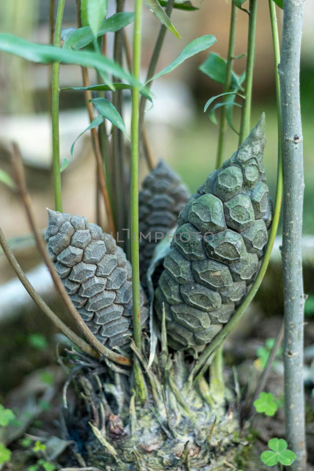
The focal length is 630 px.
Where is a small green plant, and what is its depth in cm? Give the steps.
Location: (277, 453)
Opposite edges: (262, 452), (295, 456)
Span in pixels = sqrt((295 - 262)^2 + (456 - 452)^2) = 33 px
Real span ≈ 2.1 cm
Depth = focal length * real span / span in pixels = 630 * 2.1 / 33 = 40.1 cm
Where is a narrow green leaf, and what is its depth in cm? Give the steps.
Location: (108, 88)
Opposite edges: (61, 88), (149, 92)
Span in pixels = sqrt((149 - 61)^2 + (92 - 88)^2) = 88 px
Real span ≈ 5.2 cm
Depth = focal length * real span / span in pixels = 630 * 5.2 / 88 = 37.2 cm
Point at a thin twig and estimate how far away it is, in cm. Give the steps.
Location: (51, 266)
Opposite edges: (13, 143), (121, 364)
Span in pixels = sqrt((121 - 13)^2 + (364 - 143)^2) = 246 px
Real span ≈ 12.5 cm
Depth = focal length * real span / span in pixels = 630 * 12.5 / 246 = 32.0 cm
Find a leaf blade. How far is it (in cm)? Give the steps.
Location: (188, 53)
Opposite edges: (146, 82), (213, 35)
Span in pixels = sqrt((213 - 146)^2 + (82 - 35)^2) = 82 px
Real span ≈ 4.6 cm
Depth = focal length * real span / span in pixels = 630 * 4.6 / 82 = 35.3 cm
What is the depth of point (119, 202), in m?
0.47
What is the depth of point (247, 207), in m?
0.37
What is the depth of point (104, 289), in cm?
39.7
